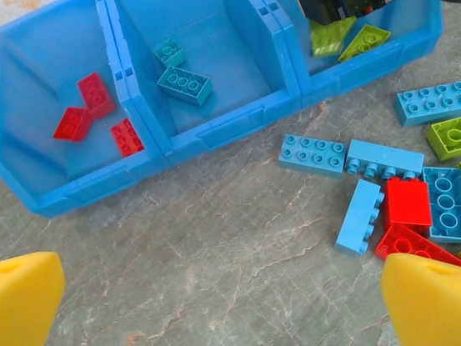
1. If a tracker's offset is estimated x minus true x (rightward positive), and it put the estimate on the light blue brick at (x=313, y=156) when the truth was the red studded plastic brick at (x=97, y=99), is the offset negative or positive?
Positive.
2. In the camera's image, would moving the light blue brick at (x=313, y=156) straight to the left head it toward the red studded plastic brick at (x=97, y=99)?
Yes.
3. Turned upside down by a half turn, would the image show the lime brick at (x=453, y=137) in its left half?
Yes.
4. Suppose the photo is turned upside down. Does the light blue brick at (x=313, y=156) end up nearer the top than the red studded plastic brick at (x=97, y=99)?
Yes.
